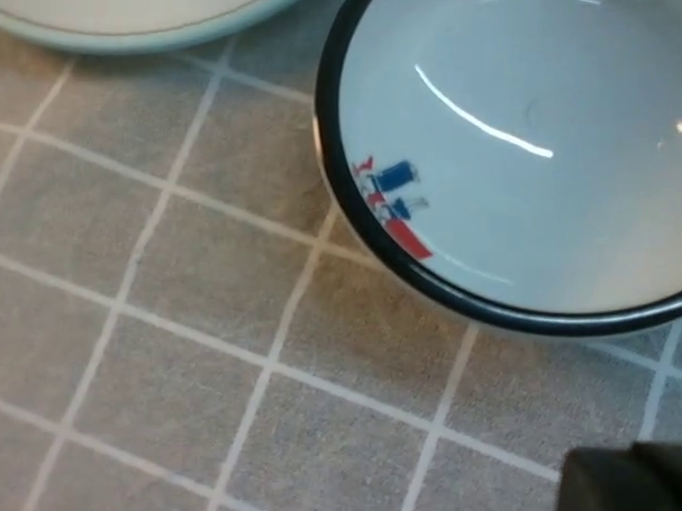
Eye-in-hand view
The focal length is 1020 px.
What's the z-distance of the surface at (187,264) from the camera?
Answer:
about 29.5 cm
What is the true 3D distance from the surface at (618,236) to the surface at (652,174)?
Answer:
about 2.1 cm
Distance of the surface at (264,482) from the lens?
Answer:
about 27.8 cm
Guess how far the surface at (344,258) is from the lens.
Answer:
about 29.3 cm
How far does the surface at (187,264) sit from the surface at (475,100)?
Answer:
about 9.4 cm
